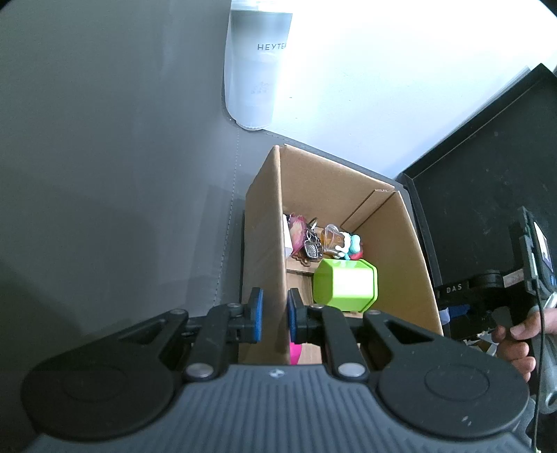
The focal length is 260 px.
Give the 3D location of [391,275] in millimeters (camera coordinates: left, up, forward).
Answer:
(-95, -35, 226)

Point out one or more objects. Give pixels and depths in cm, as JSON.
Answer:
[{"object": "white bottle", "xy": [255, 67], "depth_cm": 22.1}, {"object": "green cup", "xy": [344, 284], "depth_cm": 20.4}]

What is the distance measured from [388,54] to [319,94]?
0.351 feet

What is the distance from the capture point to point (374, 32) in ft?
0.720

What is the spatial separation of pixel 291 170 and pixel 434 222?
31.2 cm

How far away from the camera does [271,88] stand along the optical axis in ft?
0.849

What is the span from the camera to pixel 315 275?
0.755ft

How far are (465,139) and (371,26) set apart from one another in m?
0.262

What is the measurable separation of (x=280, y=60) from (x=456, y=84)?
250 millimetres

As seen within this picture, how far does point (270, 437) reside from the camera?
4.1cm

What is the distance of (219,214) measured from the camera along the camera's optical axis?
220 millimetres

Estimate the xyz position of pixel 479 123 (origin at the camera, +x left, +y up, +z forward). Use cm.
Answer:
(-31.3, 18.6, 31.0)

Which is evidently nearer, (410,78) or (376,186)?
(376,186)

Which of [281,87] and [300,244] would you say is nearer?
[300,244]

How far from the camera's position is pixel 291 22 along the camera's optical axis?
21.3 centimetres

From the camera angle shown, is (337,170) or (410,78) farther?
(410,78)

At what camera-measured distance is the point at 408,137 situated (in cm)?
36.0

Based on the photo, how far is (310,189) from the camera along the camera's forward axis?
8.67 inches
